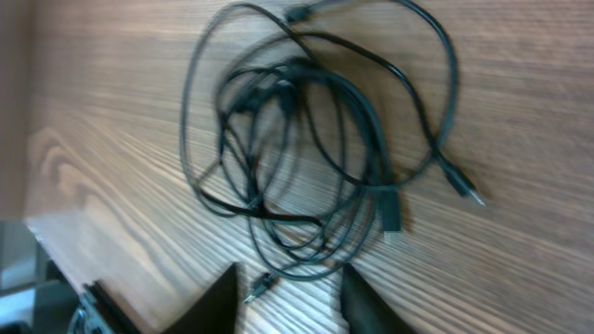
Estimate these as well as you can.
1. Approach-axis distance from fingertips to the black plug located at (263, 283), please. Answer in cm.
Close to 10.7 centimetres.
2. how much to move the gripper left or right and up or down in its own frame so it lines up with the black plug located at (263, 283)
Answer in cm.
Move the gripper 2.5 centimetres to the left and 11.3 centimetres down.
